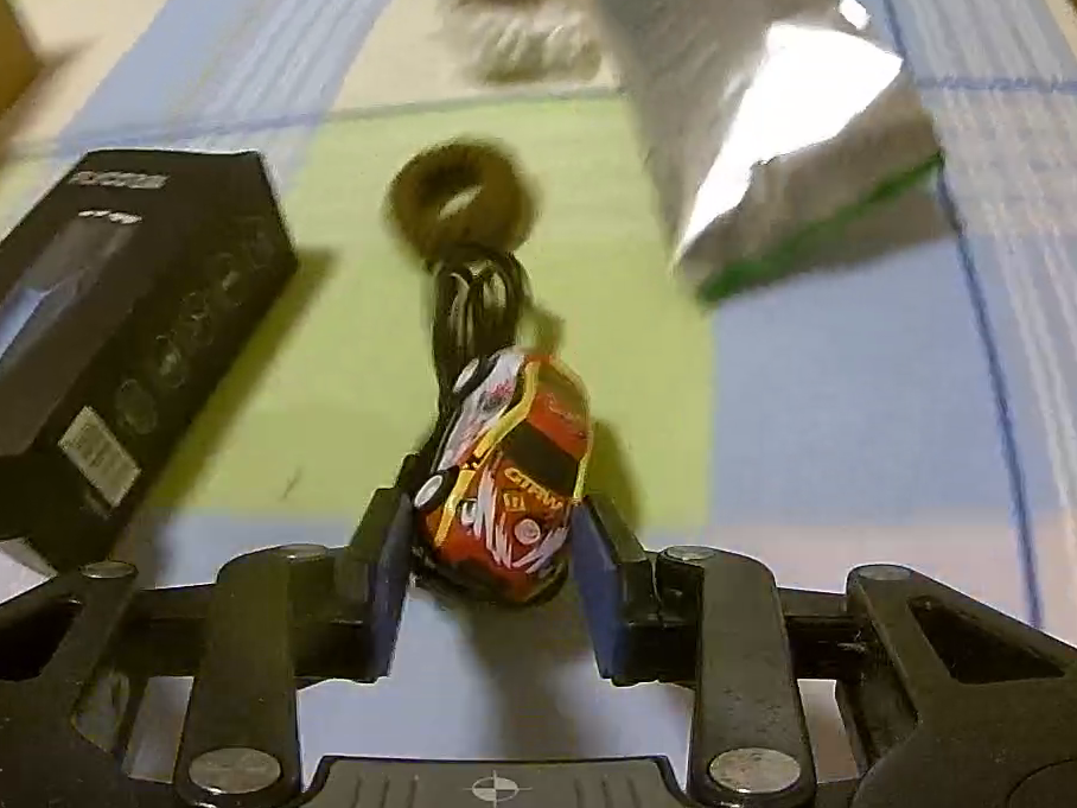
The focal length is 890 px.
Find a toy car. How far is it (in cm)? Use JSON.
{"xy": [498, 496], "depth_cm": 14.2}
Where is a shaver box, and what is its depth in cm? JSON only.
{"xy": [64, 373], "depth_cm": 20.0}
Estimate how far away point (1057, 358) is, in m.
0.201
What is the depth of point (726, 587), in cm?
8.8
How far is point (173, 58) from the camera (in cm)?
40.7
